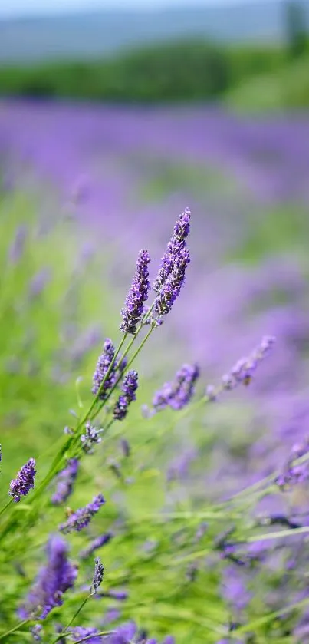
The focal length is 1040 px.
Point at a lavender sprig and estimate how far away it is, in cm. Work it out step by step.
Pixel: (136, 295)
Endpoints: (128, 332), (146, 250)
Size in the image = sqrt((146 - 128)**2 + (332 - 250)**2) = 84 px
Actual size ~ 4.7 cm
Depth = focal length * actual size / size in the image = 1040 * 4.7 / 84 = 58.2 cm
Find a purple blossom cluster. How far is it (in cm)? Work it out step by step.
Pixel: (172, 266)
Endpoints: (161, 315), (187, 208)
Size in the image = sqrt((187 - 161)**2 + (315 - 208)**2) = 110 px
Actual size ~ 6.0 cm
Depth = focal length * actual size / size in the image = 1040 * 6.0 / 110 = 56.7 cm
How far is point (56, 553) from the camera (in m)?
0.493
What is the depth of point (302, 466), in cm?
74.4
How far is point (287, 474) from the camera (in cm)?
74.0
